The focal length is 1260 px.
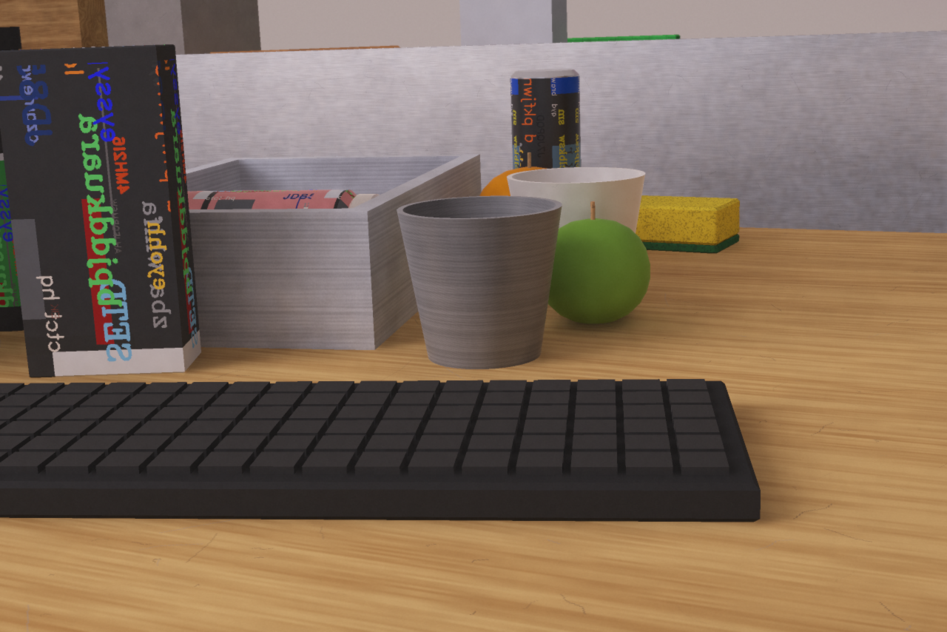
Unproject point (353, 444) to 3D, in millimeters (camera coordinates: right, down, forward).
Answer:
(-45, 48, 468)

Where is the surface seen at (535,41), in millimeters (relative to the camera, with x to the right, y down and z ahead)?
(152, -674, 3093)

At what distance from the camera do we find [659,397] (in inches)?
20.18

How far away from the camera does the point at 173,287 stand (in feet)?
2.078

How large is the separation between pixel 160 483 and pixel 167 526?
15 mm

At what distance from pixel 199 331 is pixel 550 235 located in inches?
7.86

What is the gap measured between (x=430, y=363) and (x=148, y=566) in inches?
10.14

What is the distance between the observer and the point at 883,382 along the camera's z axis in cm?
58.3

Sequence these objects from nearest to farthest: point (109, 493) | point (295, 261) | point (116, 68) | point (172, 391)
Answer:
point (109, 493) < point (172, 391) < point (116, 68) < point (295, 261)

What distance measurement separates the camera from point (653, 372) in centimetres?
61.3

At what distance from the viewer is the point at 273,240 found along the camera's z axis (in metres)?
0.674

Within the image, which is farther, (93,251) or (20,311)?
(20,311)

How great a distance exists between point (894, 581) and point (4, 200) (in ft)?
1.827

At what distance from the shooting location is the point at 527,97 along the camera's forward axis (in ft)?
3.107

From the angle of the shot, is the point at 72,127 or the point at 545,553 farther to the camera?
the point at 72,127

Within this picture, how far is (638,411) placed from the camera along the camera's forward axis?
0.496 meters

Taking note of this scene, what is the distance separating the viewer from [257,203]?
779 millimetres
